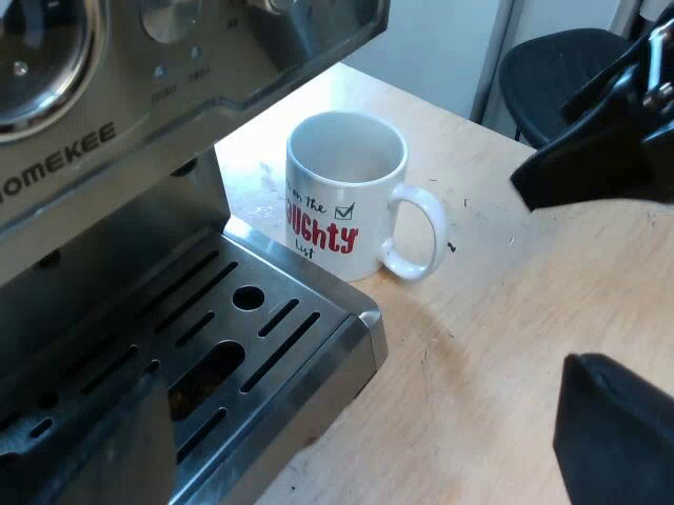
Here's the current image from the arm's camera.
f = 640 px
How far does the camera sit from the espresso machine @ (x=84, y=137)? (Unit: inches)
6.0 inches

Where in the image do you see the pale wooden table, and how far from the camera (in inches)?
(x=495, y=347), 17.1 inches

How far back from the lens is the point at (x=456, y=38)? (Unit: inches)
48.4 inches

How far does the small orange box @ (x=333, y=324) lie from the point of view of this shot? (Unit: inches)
This photo doesn't show any small orange box.

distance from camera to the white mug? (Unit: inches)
16.0 inches

